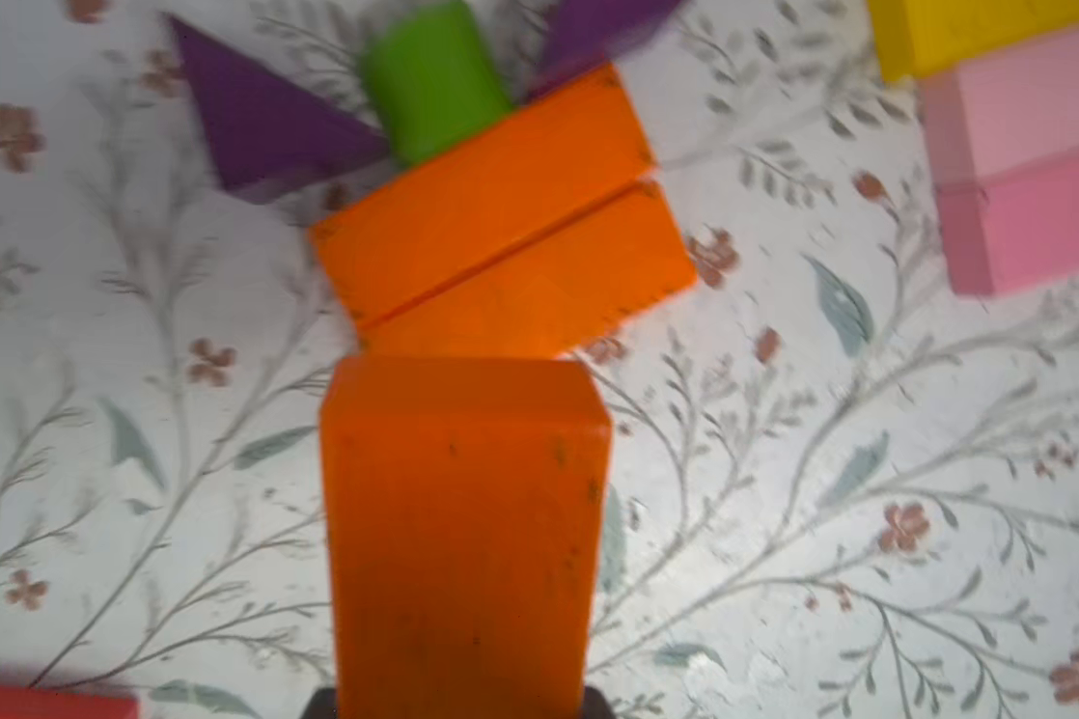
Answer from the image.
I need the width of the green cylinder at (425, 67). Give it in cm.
around 3.1 cm
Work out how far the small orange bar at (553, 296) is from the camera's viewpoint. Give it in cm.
around 16.5 cm
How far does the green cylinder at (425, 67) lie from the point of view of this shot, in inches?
around 6.3 in
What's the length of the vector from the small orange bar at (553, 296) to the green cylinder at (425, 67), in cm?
around 6.2 cm
